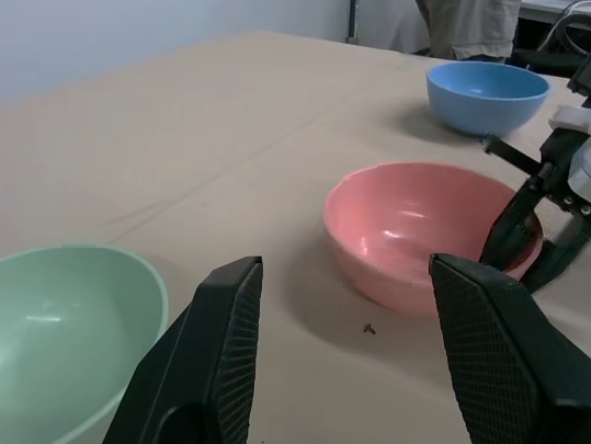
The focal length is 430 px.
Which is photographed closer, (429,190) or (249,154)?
(429,190)

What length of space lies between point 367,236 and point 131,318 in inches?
6.41

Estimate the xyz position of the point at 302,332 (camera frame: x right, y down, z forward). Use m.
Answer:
(0.004, 0.064, 0.249)

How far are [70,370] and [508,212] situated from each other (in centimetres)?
25.8

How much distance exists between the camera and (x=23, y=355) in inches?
9.18

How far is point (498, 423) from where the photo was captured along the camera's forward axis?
66 millimetres

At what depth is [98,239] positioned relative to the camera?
1.092ft

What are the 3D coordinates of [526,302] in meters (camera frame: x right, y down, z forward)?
(0.039, 0.013, 0.071)

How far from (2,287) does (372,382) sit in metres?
0.214

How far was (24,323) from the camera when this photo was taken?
0.798 ft

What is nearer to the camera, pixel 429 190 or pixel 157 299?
pixel 157 299

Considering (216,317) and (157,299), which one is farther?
(157,299)

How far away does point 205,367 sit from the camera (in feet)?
0.205

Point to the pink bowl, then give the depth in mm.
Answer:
(422, 224), 313 mm

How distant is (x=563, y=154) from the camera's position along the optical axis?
0.707ft

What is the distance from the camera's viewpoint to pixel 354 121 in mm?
507

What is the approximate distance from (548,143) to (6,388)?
12.35 inches

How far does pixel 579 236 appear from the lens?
8.42 inches
